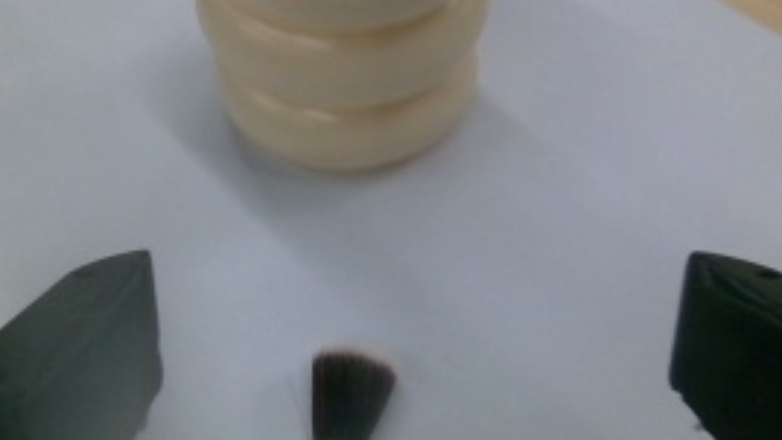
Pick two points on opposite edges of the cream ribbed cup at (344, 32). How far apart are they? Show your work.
True span ≈ 8.9 cm
Opposite edges: (205, 32), (477, 32)
Span in the image = 477 − 205 = 272 px
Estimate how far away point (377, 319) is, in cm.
20.9
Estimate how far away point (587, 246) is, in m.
0.223
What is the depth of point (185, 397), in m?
0.195
